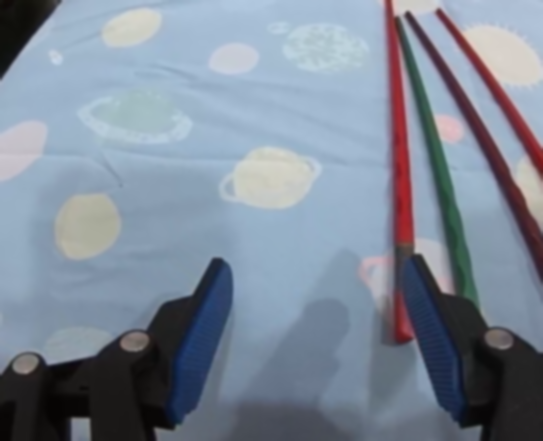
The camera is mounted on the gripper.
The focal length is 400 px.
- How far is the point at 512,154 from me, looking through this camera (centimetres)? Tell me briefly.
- About 17.4 centimetres.
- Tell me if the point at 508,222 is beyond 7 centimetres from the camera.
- yep
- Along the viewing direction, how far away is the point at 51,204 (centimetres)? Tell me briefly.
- 17.5 centimetres or so.
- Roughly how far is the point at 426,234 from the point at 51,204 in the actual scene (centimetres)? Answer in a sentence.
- I get 17.6 centimetres.
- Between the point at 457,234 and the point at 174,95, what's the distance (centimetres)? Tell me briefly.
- Somewhere around 16.1 centimetres.
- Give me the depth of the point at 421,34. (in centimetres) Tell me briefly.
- Maybe 22.0 centimetres.
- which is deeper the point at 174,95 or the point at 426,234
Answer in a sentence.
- I'd go with the point at 174,95.
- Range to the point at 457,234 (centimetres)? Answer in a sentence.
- I'd say 15.4 centimetres.
